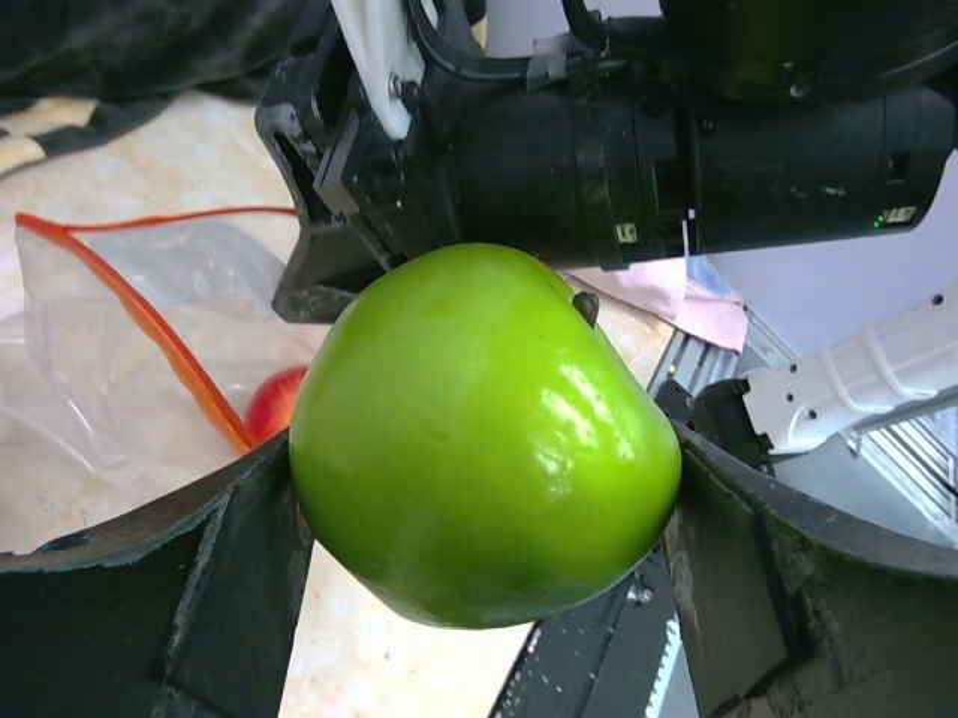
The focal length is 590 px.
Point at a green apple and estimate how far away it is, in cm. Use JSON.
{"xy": [479, 434], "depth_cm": 9.6}
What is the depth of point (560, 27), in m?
0.678
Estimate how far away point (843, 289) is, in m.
0.697
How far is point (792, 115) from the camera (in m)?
0.120
